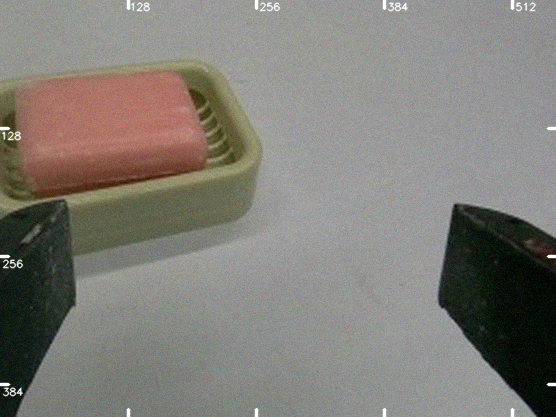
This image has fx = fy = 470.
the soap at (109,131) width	73 millimeters
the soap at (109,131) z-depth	193 millimeters
